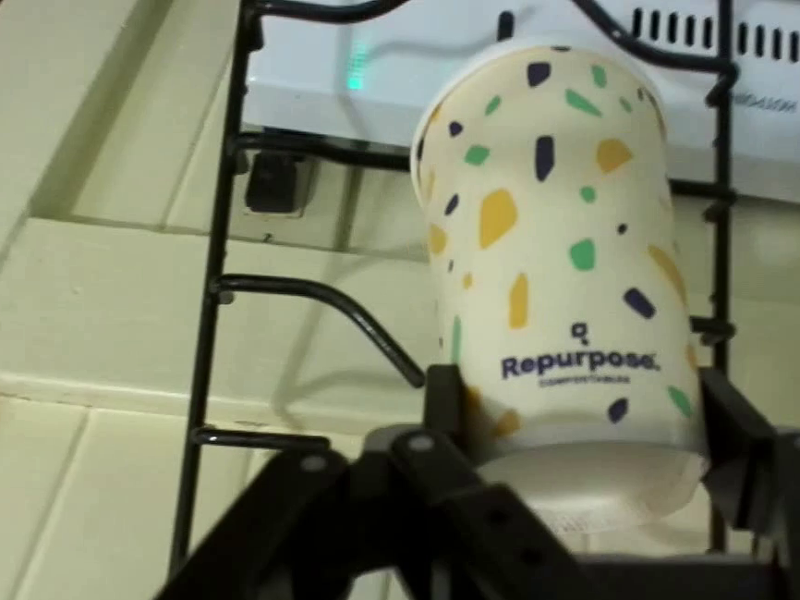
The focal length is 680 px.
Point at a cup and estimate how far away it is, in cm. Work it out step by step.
Pixel: (539, 137)
Edge pixels: (523, 38), (589, 533)
Apparent span = √((589 − 523)² + (533 − 38)²) = 499 px
True span ≈ 13.1 cm
Depth = focal length × true span ÷ apparent span = 680 × 13.1 ÷ 499 = 17.9 cm
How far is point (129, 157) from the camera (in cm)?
42.9
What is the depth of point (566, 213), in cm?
15.9
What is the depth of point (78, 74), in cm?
44.0
